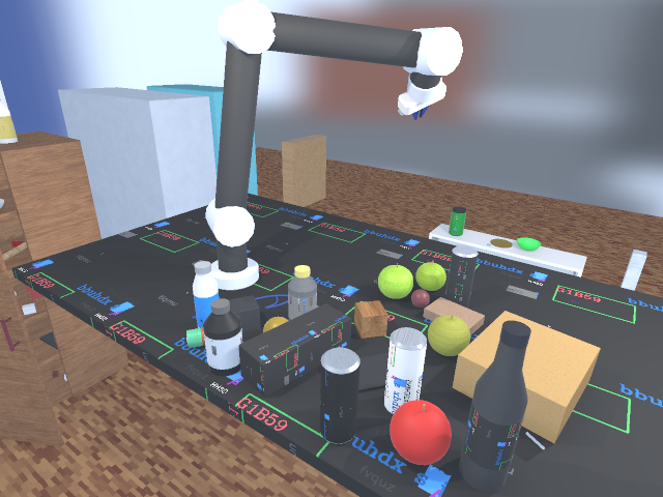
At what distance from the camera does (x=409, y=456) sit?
21.73 inches

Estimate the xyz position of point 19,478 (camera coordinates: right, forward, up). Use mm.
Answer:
(-1084, 1478, -800)

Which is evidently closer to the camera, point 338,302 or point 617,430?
point 617,430

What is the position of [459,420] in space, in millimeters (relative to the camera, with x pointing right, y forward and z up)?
(195, 650, -263)

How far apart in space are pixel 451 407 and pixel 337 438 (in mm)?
198

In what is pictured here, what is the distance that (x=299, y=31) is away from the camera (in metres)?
0.827

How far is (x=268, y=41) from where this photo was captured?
0.824 metres

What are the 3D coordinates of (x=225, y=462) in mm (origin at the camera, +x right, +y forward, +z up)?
(-388, 1556, -782)

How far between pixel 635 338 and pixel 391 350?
0.575m

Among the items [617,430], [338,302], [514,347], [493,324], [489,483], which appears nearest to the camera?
[514,347]

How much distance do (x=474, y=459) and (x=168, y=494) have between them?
1.293m

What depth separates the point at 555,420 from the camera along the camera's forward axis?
0.603 meters

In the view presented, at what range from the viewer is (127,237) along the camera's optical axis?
1262mm

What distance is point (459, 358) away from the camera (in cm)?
68.7

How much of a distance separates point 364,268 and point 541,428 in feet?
1.889

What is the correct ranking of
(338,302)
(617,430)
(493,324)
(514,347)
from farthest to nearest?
(338,302) → (493,324) → (617,430) → (514,347)

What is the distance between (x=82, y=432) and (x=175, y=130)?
4.806 ft

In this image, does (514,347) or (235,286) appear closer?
(514,347)

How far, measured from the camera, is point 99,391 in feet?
6.112

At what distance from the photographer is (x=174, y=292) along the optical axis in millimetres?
980

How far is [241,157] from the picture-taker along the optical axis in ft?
2.965

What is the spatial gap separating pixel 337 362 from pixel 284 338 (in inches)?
7.12
